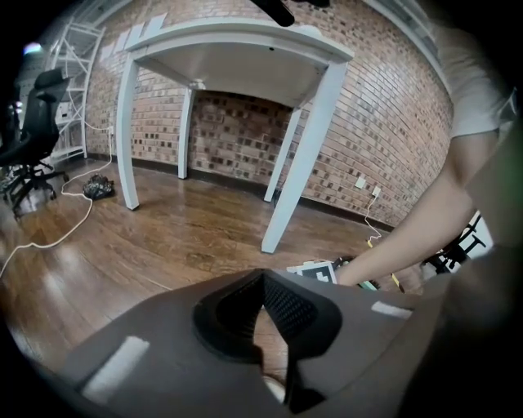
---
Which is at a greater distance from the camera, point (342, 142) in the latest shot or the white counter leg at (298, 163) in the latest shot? point (342, 142) in the latest shot
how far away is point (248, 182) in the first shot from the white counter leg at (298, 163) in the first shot about 673 millimeters
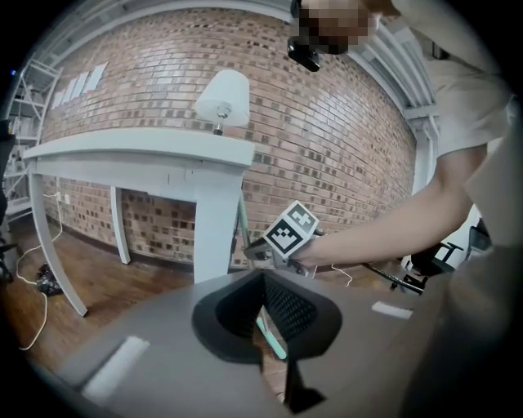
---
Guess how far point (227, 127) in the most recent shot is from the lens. about 626 millimeters
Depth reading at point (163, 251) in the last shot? about 703 millimeters
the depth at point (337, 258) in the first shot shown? about 585 millimeters
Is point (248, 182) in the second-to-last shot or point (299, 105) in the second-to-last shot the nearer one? point (299, 105) in the second-to-last shot
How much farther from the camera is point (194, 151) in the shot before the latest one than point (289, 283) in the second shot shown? 777 millimeters
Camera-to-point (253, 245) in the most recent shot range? about 299 millimeters
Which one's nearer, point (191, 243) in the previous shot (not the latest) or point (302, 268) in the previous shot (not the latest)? point (302, 268) in the previous shot (not the latest)
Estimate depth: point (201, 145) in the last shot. about 109 millimeters
